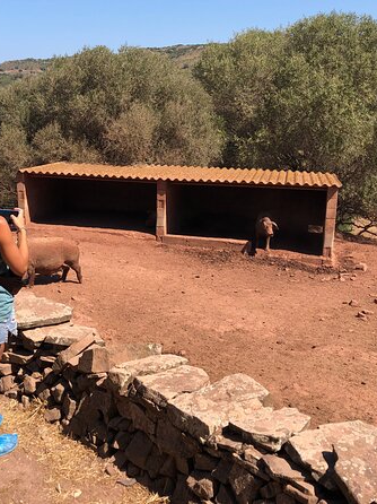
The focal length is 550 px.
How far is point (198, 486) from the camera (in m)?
3.52
